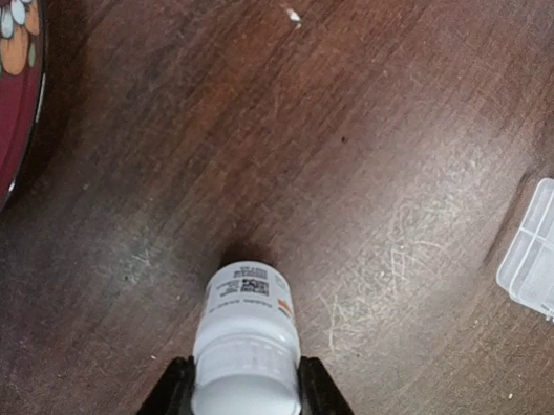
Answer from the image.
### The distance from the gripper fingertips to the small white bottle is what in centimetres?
1.6

